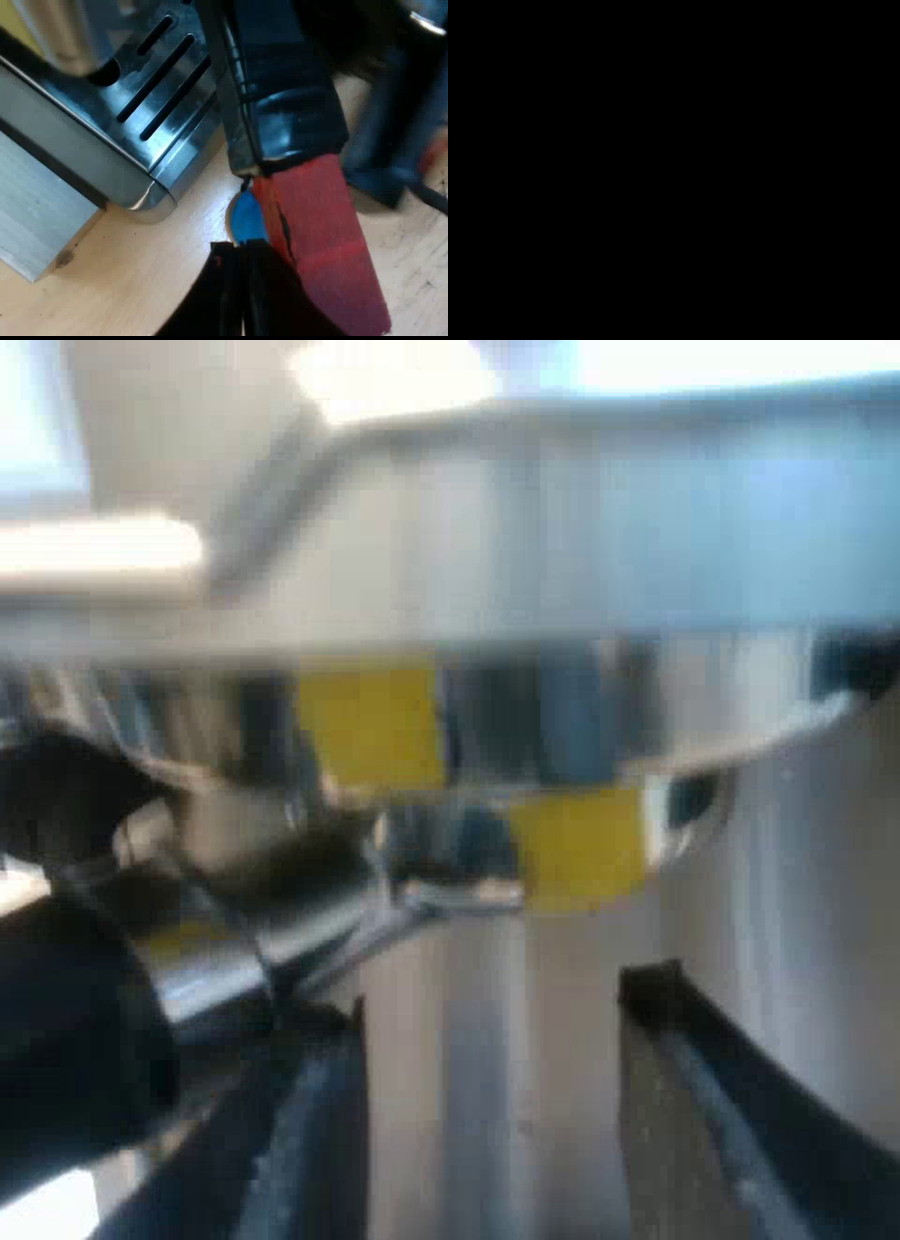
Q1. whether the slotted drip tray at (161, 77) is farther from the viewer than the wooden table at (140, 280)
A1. no

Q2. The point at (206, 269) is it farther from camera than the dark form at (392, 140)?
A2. no

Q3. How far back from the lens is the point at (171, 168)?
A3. about 237mm

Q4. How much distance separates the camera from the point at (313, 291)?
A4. about 107mm

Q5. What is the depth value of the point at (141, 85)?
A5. about 236mm

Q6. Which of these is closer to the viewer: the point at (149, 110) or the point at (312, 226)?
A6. the point at (312, 226)

